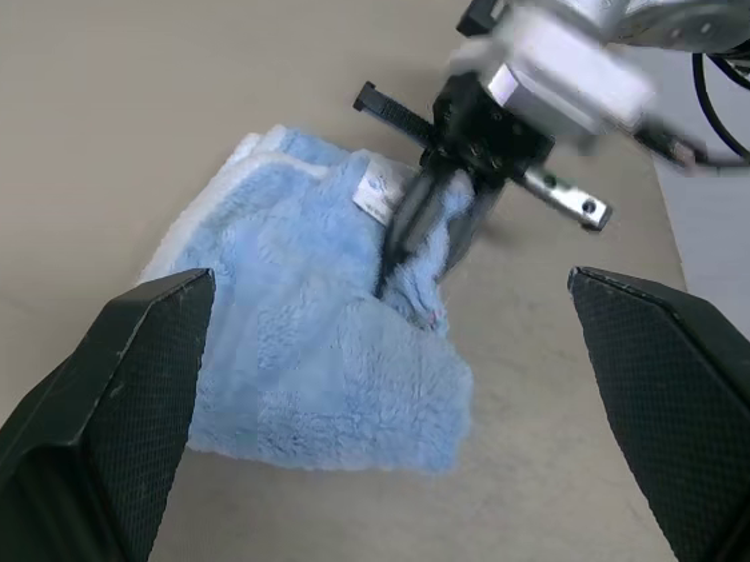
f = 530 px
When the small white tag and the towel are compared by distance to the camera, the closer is the towel.
